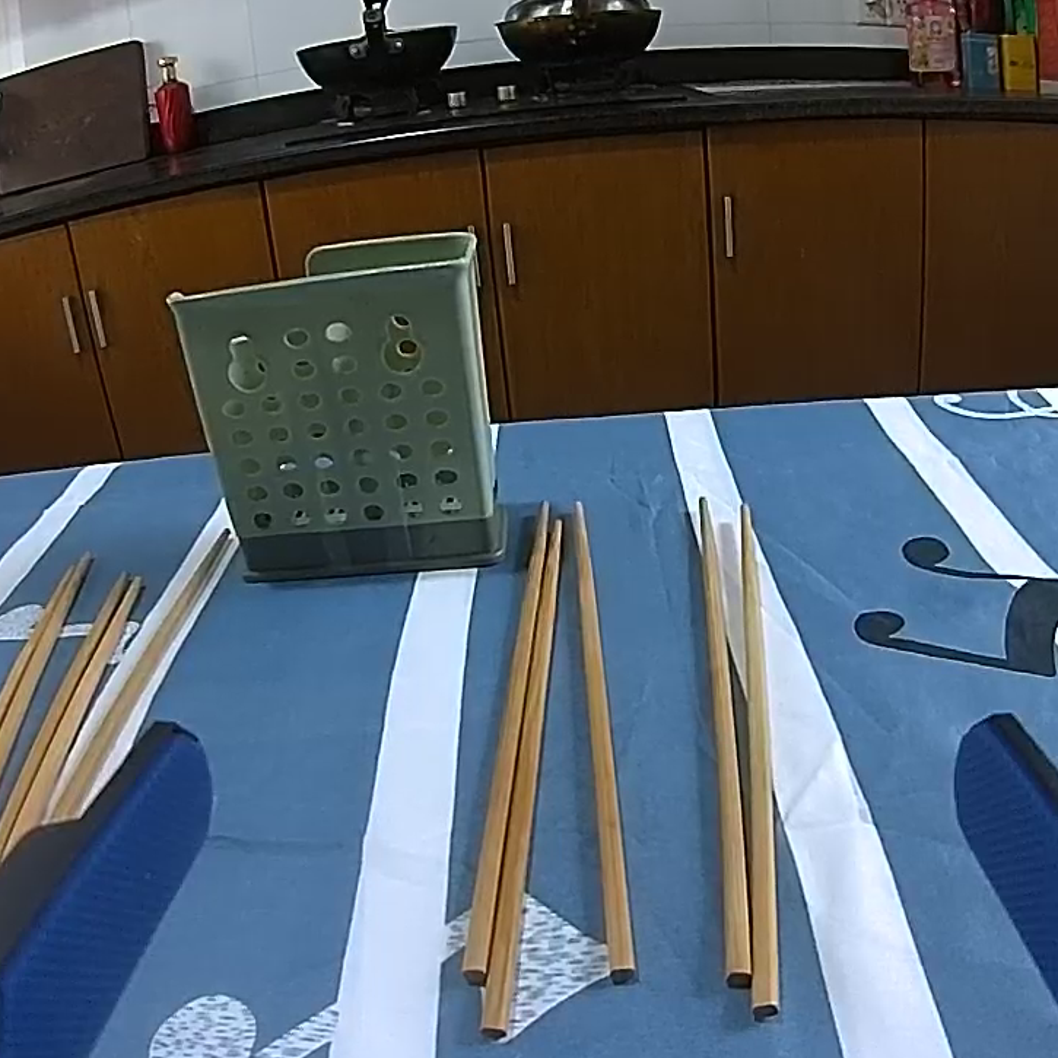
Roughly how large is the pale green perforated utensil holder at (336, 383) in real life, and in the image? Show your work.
Actual span ≈ 15.6 cm
Edges: (320, 248), (354, 573)
Span in the image = √((354 − 320)² + (573 − 248)²) = 327 px
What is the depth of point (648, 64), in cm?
188.8
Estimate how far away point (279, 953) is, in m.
0.22
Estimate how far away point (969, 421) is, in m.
0.53
